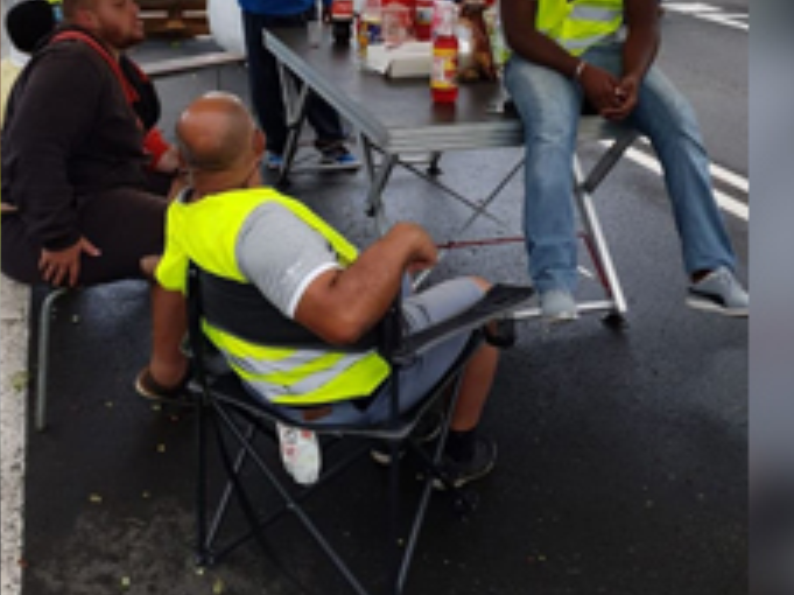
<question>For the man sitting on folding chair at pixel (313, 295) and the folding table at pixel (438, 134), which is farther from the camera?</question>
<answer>The folding table</answer>
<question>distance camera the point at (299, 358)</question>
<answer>Approx. 302.8cm</answer>
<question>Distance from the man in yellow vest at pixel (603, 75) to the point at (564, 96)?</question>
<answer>Approx. 13.7cm</answer>
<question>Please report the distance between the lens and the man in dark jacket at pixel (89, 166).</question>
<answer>Approx. 408.9cm</answer>
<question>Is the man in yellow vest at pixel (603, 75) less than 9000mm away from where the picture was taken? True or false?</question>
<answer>True</answer>
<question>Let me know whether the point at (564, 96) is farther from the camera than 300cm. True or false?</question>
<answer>True</answer>
